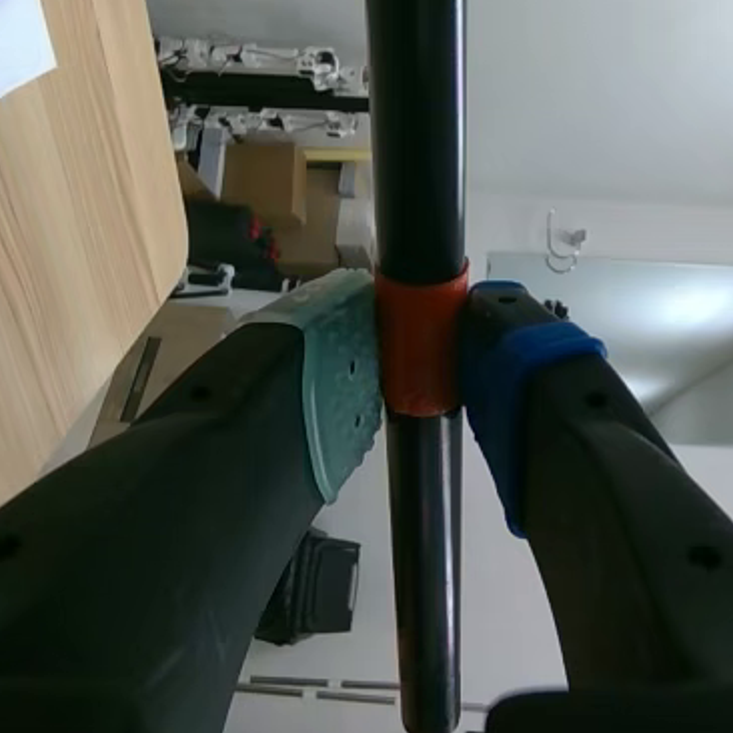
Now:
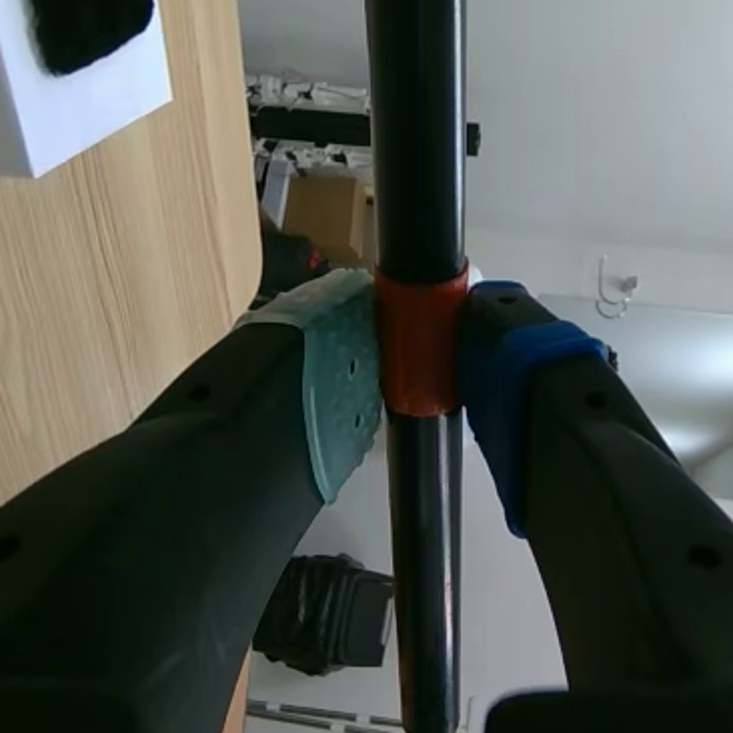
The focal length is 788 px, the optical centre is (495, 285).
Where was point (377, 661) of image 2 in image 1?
[345, 626]
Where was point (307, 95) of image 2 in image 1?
[236, 57]
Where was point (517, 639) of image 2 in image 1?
[483, 594]
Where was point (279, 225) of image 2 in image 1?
[217, 195]
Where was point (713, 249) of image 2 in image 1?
[660, 198]
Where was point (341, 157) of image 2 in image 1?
[277, 121]
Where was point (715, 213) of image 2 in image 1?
[660, 162]
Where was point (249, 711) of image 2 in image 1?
hidden
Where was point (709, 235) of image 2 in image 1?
[655, 184]
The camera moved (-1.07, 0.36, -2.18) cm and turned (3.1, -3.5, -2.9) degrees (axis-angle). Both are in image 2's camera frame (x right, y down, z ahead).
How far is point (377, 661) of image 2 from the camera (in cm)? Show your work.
Match in image 1: (345, 626)
Lens distortion: small
Without the rotation = (345, 626) rotated by (-3.1, 3.5, 2.9) degrees = (373, 667)
Disparity in y = 667 - 661 = 6 px, too small to triangulate
Depth by eye ~ 215.0 cm
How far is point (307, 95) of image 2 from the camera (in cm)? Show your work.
Match in image 1: (236, 57)
Lens distortion: small
Without the rotation = (236, 57) rotated by (-3.1, 3.5, 2.9) degrees = (302, 95)
Disparity in x = 302 - 307 = -5 px, too small to triangulate
Depth by eye ~ 186.4 cm
